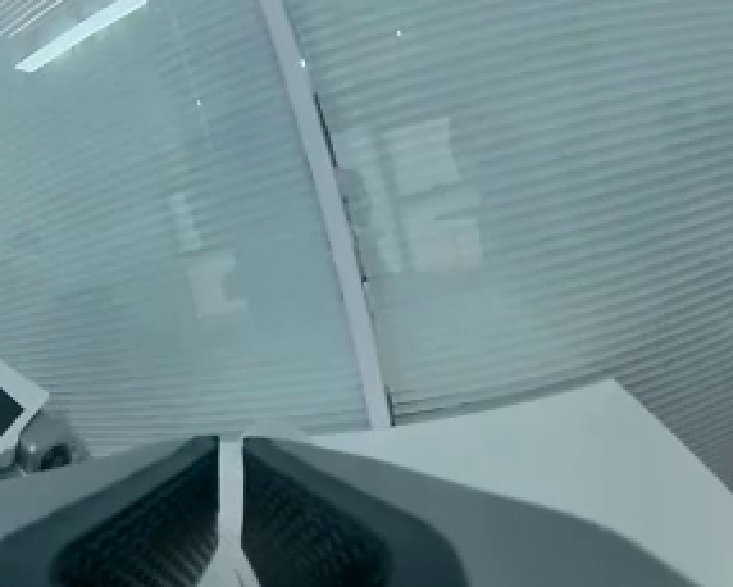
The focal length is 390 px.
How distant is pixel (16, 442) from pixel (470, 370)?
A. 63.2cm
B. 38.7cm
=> A
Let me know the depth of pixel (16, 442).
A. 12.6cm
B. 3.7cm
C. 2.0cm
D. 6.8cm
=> A
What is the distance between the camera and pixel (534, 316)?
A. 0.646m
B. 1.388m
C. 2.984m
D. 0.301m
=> A
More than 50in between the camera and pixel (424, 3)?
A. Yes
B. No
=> B
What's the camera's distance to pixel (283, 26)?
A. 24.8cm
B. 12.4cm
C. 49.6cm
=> C
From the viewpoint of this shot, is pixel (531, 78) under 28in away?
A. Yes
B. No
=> A
